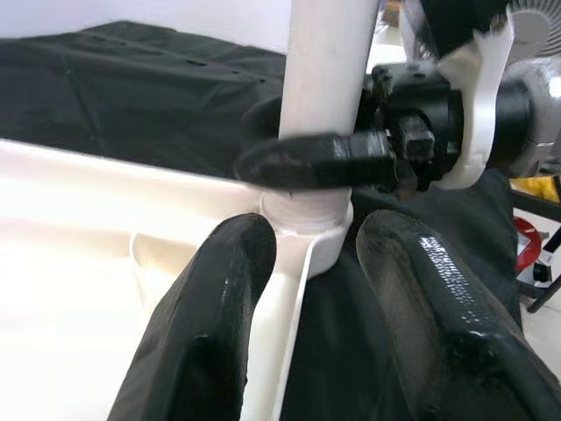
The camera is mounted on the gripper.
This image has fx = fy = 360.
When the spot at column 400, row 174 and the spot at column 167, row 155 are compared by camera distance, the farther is the spot at column 167, row 155.
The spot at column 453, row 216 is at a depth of 27.9 centimetres.
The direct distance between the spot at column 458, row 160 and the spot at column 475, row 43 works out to 5.0 centimetres.
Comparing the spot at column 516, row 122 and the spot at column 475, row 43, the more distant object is the spot at column 516, row 122.
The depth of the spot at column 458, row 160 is 16.2 centimetres.
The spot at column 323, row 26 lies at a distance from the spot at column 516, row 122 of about 9.6 centimetres.
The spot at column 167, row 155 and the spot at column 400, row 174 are 19.3 centimetres apart.
